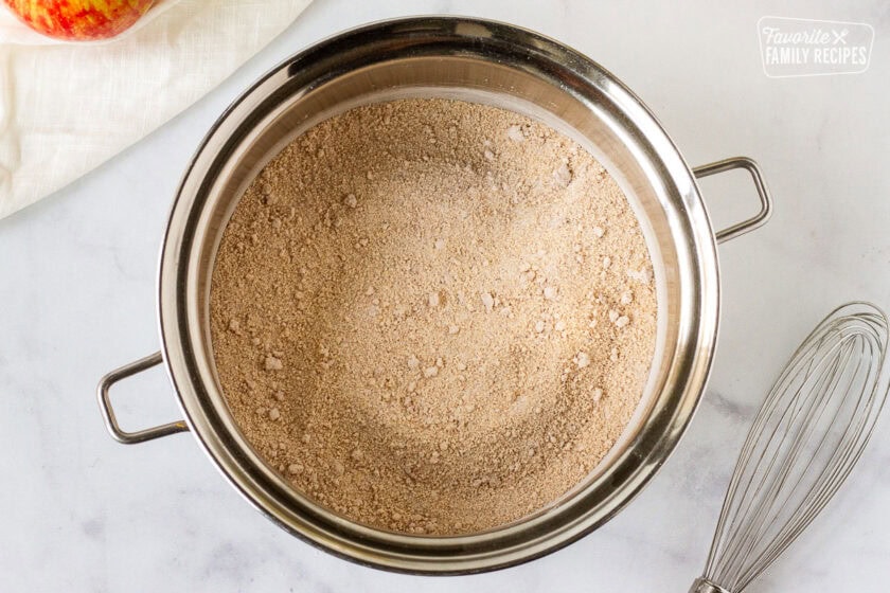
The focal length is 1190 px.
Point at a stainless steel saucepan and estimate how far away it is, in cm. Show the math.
Location: (501, 86)
Opposite edges: (104, 382), (766, 208)
Size in the image = √((766 - 104)² + (382 - 208)²) = 684 px
Physical size ≈ 30.8 cm
Depth = focal length · physical size / size in the image = 1190 · 30.8 / 684 = 53.6 cm
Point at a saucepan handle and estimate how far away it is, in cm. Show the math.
Location: (110, 411)
Opposite edges: (120, 367), (144, 441)
Size in the image = √((144 - 120)² + (441 - 367)²) = 78 px
Physical size ≈ 3.4 cm
Depth = focal length · physical size / size in the image = 1190 · 3.4 / 78 = 51.9 cm
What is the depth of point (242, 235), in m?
0.556
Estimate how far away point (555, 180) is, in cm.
58.1
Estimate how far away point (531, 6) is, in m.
0.619
